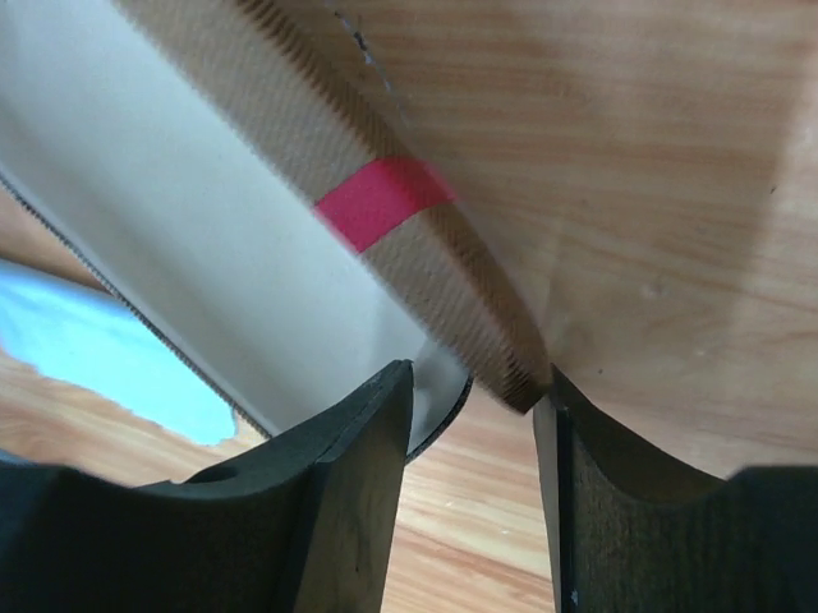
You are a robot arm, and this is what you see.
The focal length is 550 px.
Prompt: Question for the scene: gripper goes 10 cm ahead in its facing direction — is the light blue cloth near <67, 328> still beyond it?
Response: no

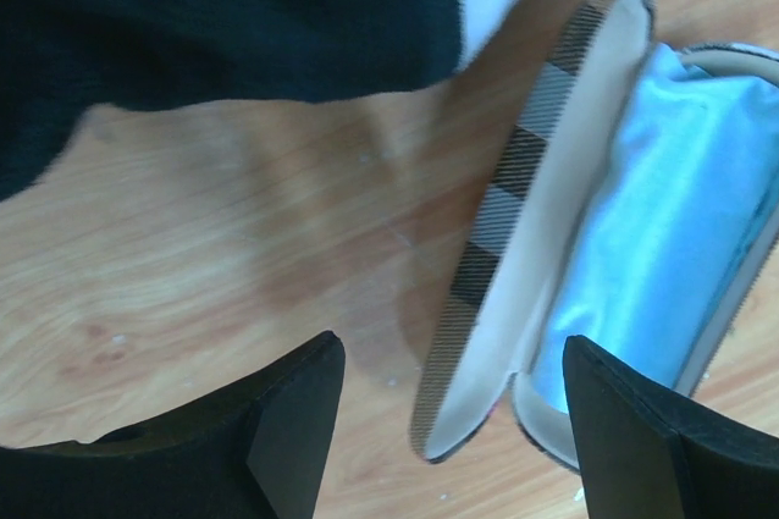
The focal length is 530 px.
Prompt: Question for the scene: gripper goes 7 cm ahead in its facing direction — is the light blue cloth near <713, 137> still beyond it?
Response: no

